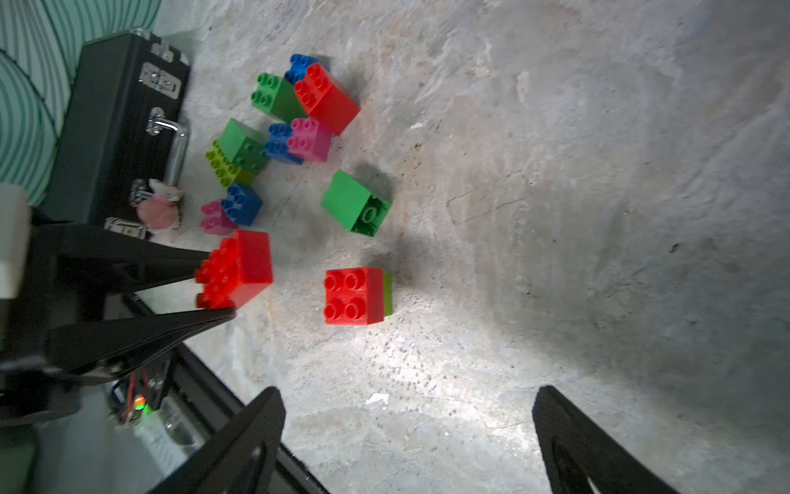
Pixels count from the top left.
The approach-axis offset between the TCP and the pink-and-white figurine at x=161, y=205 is 275 mm.
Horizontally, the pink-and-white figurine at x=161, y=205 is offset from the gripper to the left.
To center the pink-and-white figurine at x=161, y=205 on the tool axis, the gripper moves 315 mm to the left and 29 mm down.
